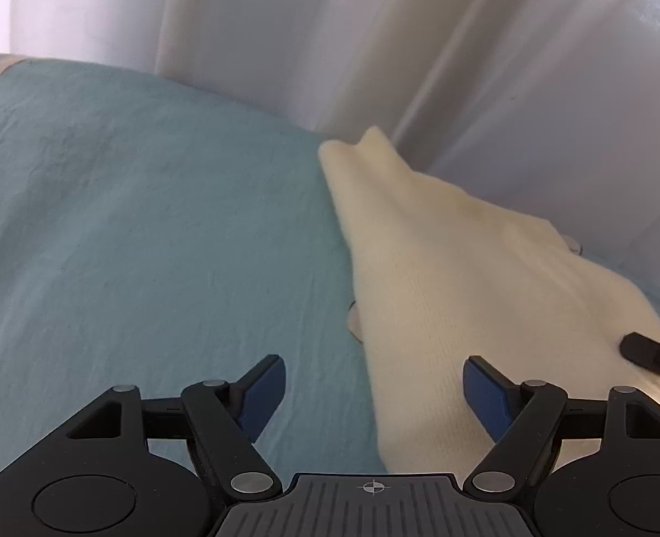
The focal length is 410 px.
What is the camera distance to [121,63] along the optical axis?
0.33 metres

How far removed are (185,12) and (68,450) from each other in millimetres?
347

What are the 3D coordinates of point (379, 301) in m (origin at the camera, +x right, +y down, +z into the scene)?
(0.023, 0.016, 0.196)

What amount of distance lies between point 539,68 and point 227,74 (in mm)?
291

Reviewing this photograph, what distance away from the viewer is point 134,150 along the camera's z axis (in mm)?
256

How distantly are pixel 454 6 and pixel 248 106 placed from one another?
190mm

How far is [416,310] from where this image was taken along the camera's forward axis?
0.609 ft

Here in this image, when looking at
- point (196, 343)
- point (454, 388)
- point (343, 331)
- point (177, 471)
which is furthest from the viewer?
point (343, 331)

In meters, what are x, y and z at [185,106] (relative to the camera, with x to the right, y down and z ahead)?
(-0.120, -0.131, 0.305)

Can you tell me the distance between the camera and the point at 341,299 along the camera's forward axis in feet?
0.77

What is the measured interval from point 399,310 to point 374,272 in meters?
0.03

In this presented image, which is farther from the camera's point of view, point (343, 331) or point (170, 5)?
point (170, 5)

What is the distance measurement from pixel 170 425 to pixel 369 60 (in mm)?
301

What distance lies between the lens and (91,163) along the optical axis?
0.776 ft

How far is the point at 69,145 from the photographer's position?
238mm

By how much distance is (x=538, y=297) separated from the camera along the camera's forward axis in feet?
0.70

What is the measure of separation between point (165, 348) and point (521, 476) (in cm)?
16.6

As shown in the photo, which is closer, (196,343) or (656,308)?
(196,343)

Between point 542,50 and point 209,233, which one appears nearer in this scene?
point 209,233

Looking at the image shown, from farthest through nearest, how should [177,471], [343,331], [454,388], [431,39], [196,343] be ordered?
[431,39] → [343,331] → [196,343] → [454,388] → [177,471]

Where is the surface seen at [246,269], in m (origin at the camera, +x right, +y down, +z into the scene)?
(-0.046, 0.001, 0.228)

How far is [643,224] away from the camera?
45.3 cm

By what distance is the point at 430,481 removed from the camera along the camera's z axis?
0.200ft
